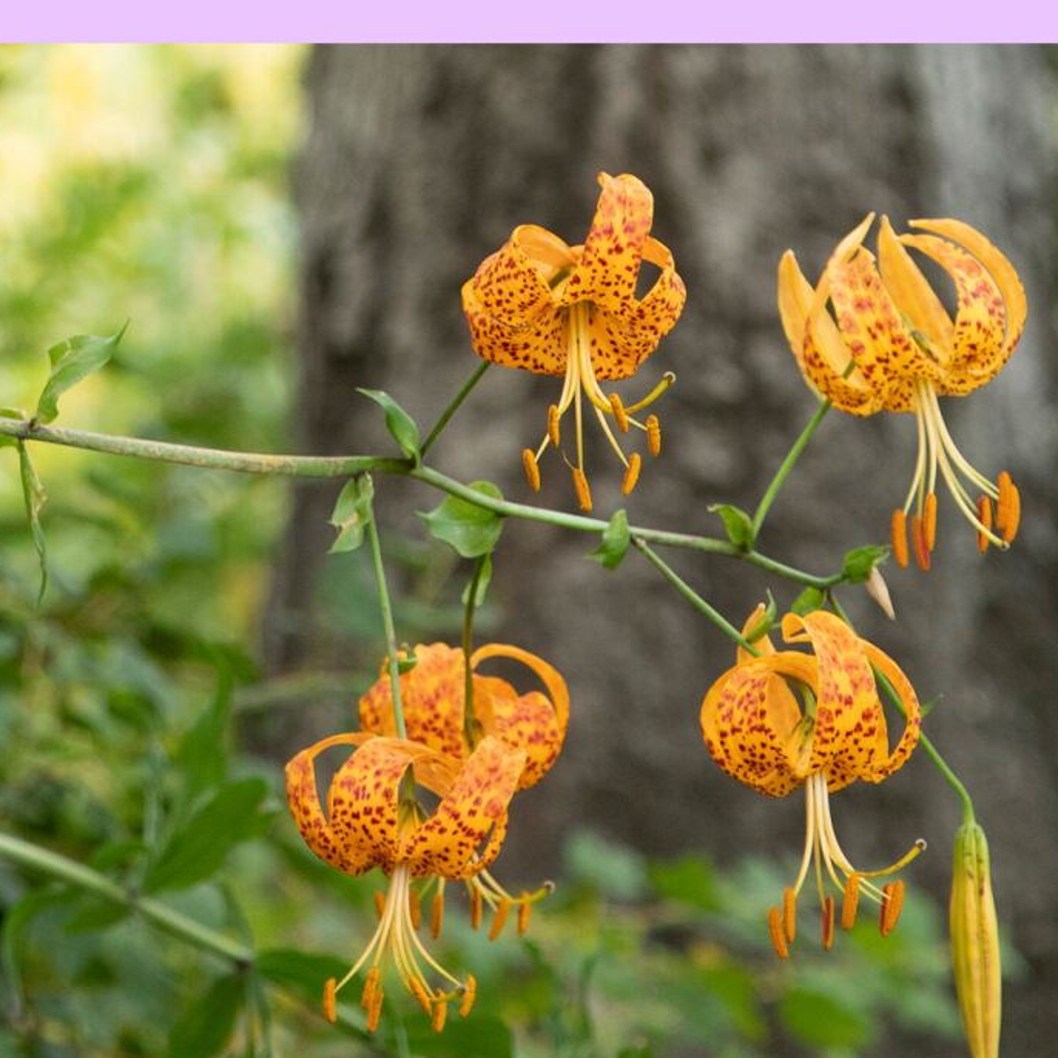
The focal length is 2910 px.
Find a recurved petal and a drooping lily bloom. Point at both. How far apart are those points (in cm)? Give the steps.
Recurved petal: at (842, 697), depth ≈ 72.3 cm
Drooping lily bloom: at (910, 355), depth ≈ 73.2 cm
Offset in the image plane ≈ 8.8 cm
Depth offset = 73.2 - 72.3 = 0.9 cm
Total distance = √(offset in the image plane² + depth offset²) = √(8.8² + 0.9²) = 8.8 cm
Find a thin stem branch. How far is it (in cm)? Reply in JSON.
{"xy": [283, 471], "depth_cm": 65.9}
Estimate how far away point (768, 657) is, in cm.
73.4
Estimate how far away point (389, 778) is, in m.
0.725
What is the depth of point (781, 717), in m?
0.749
